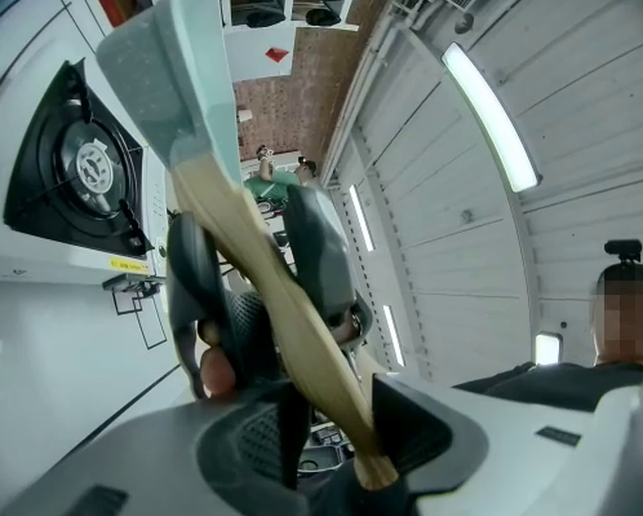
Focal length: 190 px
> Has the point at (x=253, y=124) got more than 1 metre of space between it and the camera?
Yes
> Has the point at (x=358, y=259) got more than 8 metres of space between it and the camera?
No
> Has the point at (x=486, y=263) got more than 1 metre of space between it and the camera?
Yes
